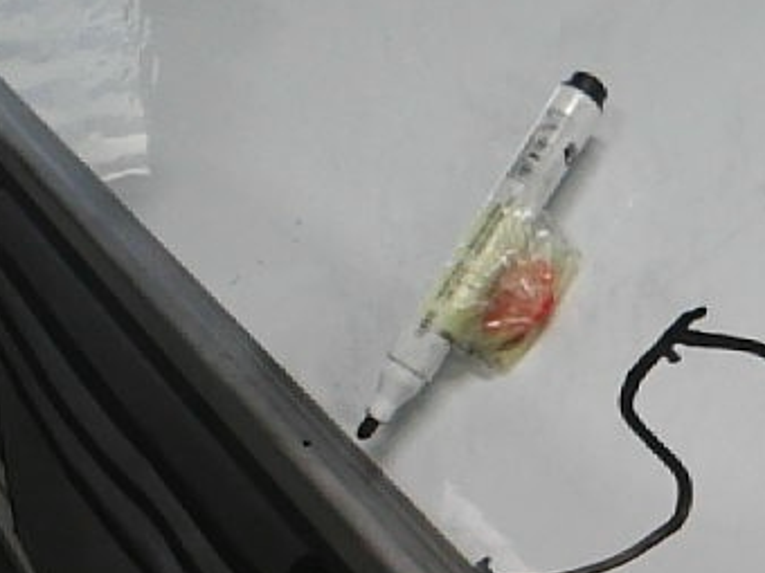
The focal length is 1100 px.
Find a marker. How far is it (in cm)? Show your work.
Location: (561, 131)
Edges: (369, 436), (595, 76)
Apparent size = sqrt((595 - 369)^2 + (436 - 76)^2) = 425 px
Real size: about 13.5 cm
Distance = focal length * real size / apparent size = 1100 * 13.5 / 425 = 34.9 cm
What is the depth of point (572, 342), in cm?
33.1
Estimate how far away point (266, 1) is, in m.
0.477
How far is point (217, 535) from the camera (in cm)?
52.8
